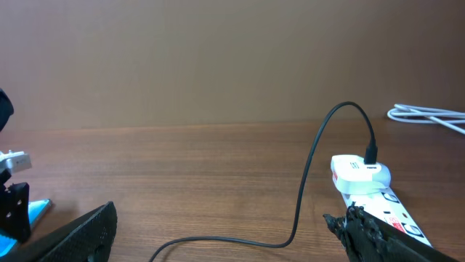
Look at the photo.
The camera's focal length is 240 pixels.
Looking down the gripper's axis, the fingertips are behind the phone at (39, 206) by 227 mm.
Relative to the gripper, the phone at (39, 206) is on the left.
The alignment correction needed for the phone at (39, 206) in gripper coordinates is 319 mm to the left and 205 mm down.
